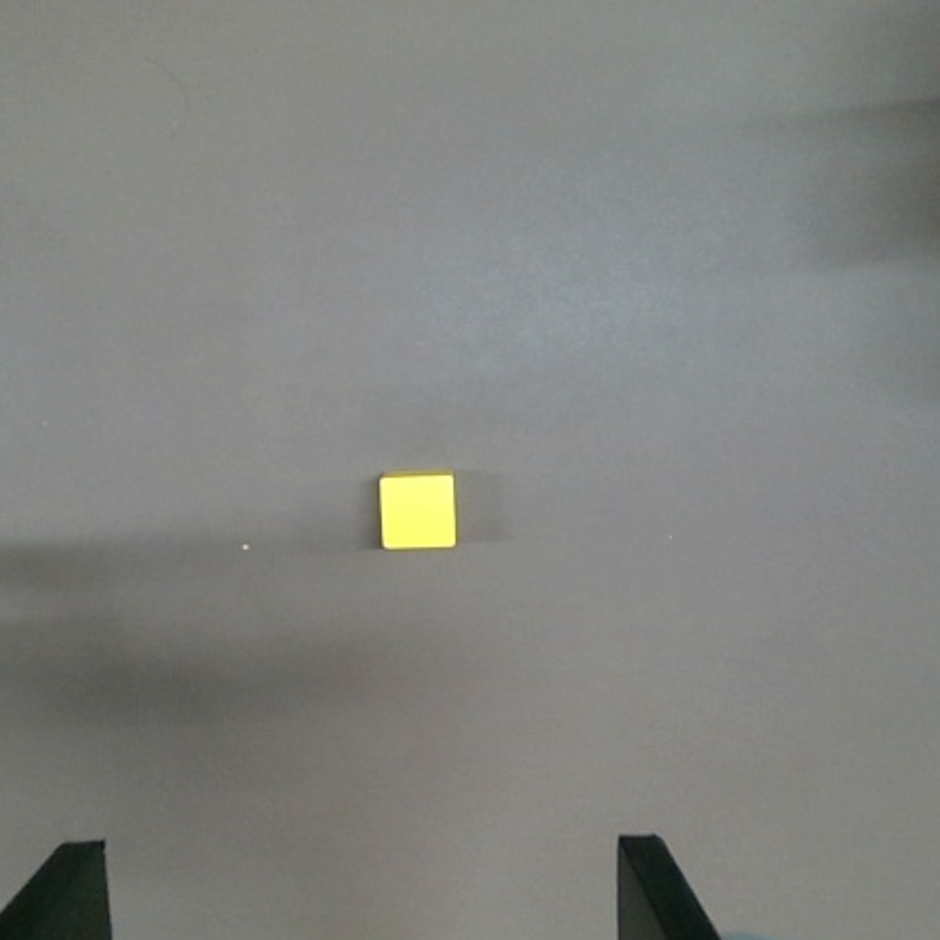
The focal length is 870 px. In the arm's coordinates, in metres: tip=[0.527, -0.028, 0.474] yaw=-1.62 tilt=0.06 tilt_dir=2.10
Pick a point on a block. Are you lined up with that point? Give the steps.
Block: at (420, 507)
Where the gripper would land: (430, 534)
Gap right in the image ≈ -0.007 m
Gap up in the image ≈ 0.018 m
Image right, in the arm's axes = (cos(yaw), sin(yaw)) = (cos(-1.62), sin(-1.62)) = (-0.049, -0.999)
Image up, in the arm's axes = (-sin(yaw), cos(yaw)) = (0.999, -0.049)
Move = gap right × image right + gap up × image up = -0.007 × (-0.049, -0.999) + 0.018 × (0.999, -0.049) = (0.018, 0.006) m
New position = tip + move = (0.527, -0.028) + (0.018, 0.006) = (0.545, -0.022) m
Length of the move = √(0.018² + 0.006²) = 0.019 m
Lined up (within 0.02 m)? 0.019 < 0.02, so yes
